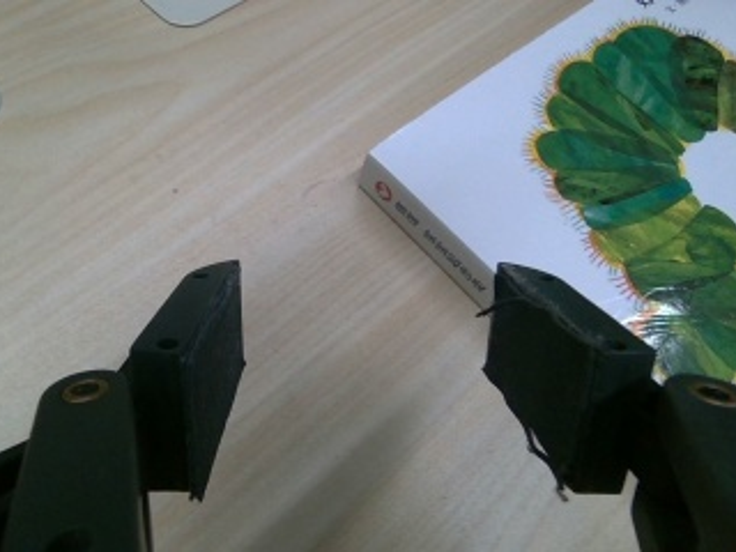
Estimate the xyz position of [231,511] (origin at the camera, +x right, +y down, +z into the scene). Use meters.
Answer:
(-0.031, 0.054, 0.111)

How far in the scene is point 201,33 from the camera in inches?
6.84

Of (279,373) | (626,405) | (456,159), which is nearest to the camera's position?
(626,405)

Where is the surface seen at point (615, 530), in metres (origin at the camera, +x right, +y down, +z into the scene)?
(0.059, 0.062, 0.125)

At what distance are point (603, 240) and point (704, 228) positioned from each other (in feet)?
0.106

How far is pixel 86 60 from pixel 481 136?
0.434 feet

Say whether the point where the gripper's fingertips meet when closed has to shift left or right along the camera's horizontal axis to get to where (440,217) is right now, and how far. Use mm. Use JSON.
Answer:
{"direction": "right", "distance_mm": 19}

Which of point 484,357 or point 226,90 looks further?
point 226,90

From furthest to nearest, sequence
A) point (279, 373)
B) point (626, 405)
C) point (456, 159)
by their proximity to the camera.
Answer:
point (456, 159), point (279, 373), point (626, 405)

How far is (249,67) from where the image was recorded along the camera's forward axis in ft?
0.559

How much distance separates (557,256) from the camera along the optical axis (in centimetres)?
14.0

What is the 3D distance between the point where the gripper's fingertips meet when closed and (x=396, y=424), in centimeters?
3.3

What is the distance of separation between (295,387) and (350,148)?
0.080 metres

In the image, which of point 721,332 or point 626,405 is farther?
point 721,332

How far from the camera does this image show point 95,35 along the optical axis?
0.165m

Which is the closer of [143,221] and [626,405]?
[626,405]

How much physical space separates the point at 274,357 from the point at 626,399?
83 millimetres

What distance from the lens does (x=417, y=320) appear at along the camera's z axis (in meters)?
0.140

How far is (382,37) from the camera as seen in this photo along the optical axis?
18.8 centimetres

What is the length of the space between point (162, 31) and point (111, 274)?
9.6cm

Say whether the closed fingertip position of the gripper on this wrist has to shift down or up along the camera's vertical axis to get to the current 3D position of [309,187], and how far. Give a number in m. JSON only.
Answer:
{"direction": "up", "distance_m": 0.035}

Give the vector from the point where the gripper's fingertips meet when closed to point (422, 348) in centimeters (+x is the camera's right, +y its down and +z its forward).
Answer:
(1.4, 1.2, 2.3)

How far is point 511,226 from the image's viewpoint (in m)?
0.141

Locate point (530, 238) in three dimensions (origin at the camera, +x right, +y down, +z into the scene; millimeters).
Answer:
(44, -10, 141)

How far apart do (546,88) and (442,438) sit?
0.113m

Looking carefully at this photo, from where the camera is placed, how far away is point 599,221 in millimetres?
146

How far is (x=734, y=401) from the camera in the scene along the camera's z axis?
0.064 metres
